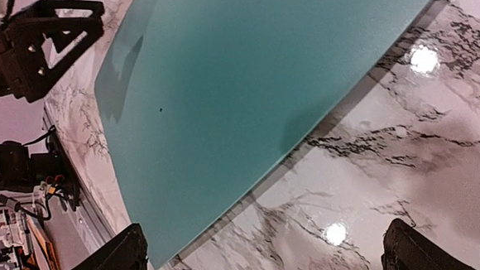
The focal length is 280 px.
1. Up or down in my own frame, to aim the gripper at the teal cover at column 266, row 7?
up
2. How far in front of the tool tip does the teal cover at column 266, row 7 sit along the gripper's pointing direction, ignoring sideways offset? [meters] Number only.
0.102
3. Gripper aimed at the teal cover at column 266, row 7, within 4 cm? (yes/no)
No
